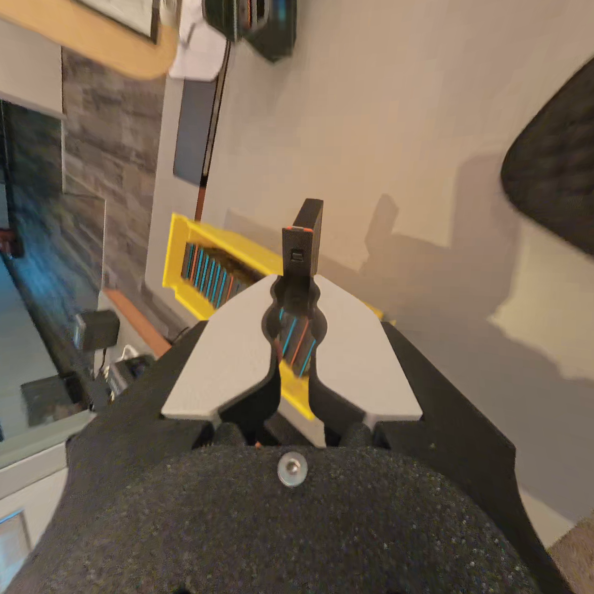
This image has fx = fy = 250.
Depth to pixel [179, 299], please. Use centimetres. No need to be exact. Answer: 34
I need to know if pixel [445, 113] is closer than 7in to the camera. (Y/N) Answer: N
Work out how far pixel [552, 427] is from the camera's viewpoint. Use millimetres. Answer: 212
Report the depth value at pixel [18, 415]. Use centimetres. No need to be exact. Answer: 315
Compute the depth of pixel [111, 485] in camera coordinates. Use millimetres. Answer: 49
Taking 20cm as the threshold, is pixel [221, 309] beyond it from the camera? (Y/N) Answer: N
